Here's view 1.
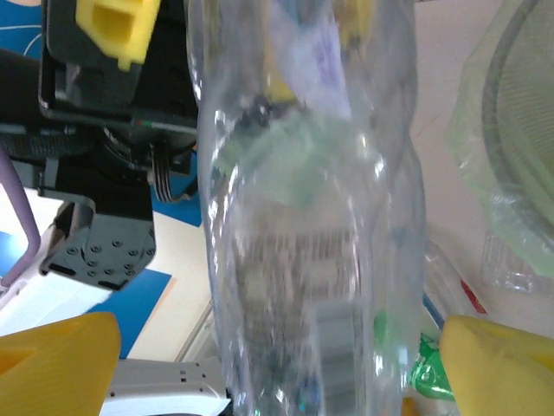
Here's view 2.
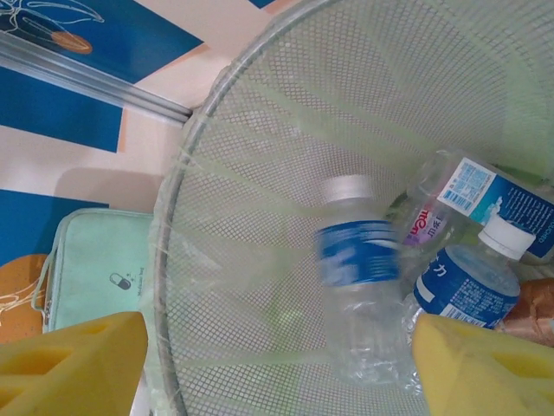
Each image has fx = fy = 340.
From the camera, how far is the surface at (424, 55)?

The surface at (424, 55) sits about 17.9 centimetres away.

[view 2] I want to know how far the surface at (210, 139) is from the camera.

About 22.8 centimetres.

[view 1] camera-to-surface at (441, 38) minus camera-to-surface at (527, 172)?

by 41.9 centimetres

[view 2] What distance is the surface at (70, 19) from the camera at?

Close to 49.9 centimetres.

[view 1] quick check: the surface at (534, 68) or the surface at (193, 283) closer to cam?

It's the surface at (534, 68).

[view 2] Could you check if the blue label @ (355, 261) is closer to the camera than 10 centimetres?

no

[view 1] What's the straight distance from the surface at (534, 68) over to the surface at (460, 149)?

Close to 7.8 centimetres.

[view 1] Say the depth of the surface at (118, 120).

That's 13.3 centimetres.

